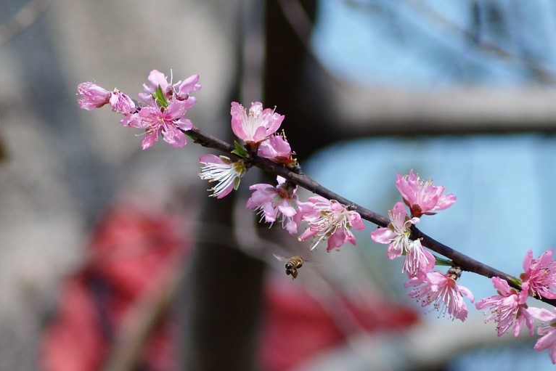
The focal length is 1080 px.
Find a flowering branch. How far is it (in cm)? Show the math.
Pixel: (363, 213)
Edges: (190, 130), (553, 303)
Size in the image = √((553 - 190)² + (303 - 130)²) = 402 px
True size ≈ 19.4 cm
Depth = focal length · true size / size in the image = 1080 · 19.4 / 402 = 52.1 cm
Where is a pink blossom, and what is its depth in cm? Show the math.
Pixel: (403, 242)
Edges: (388, 212), (423, 273)
Size in the image = √((423 - 388)² + (273 - 212)²) = 70 px
True size ≈ 3.4 cm
Depth = focal length · true size / size in the image = 1080 · 3.4 / 70 = 52.5 cm
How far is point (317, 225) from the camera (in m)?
0.517
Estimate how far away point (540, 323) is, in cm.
57.2
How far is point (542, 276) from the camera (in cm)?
55.2
